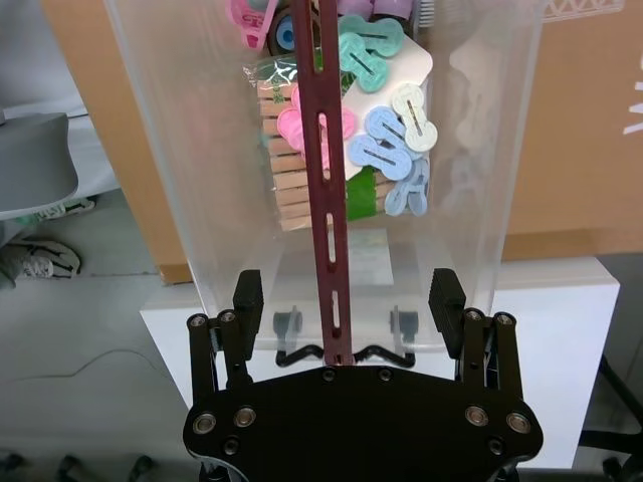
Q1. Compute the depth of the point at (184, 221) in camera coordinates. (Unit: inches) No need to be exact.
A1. Depth: 9 inches.

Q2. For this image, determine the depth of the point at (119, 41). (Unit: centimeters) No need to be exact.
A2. The camera is 18 centimeters from the point at (119, 41).

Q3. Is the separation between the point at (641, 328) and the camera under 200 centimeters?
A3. Yes

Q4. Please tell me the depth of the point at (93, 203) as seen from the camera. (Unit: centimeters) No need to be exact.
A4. Its depth is about 102 centimeters.

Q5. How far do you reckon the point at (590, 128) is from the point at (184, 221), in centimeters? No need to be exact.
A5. It's about 34 centimeters.

